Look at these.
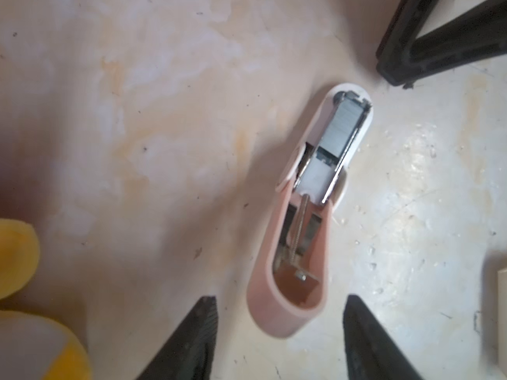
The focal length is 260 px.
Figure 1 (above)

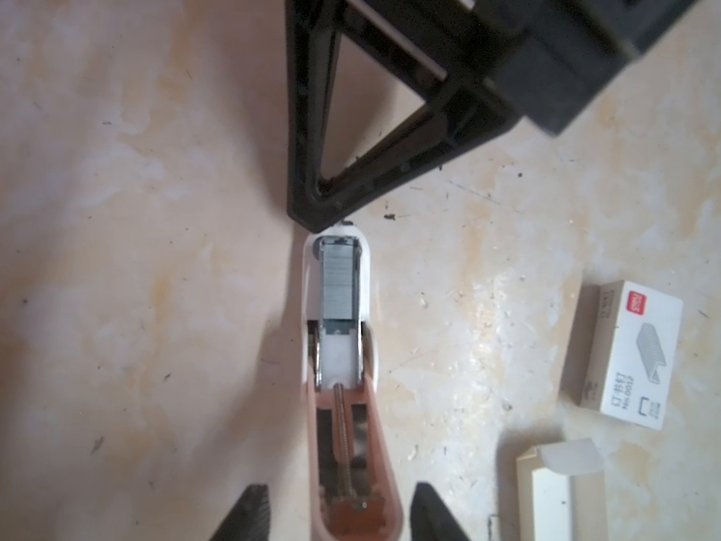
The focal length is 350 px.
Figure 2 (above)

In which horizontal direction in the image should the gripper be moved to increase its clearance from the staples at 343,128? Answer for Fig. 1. left
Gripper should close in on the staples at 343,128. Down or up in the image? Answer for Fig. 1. up
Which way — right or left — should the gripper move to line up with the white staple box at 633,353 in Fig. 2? right
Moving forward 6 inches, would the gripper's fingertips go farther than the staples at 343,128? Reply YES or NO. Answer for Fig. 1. YES
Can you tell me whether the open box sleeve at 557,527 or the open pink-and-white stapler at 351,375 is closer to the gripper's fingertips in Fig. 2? the open pink-and-white stapler
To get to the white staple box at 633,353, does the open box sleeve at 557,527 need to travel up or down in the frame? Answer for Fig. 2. up
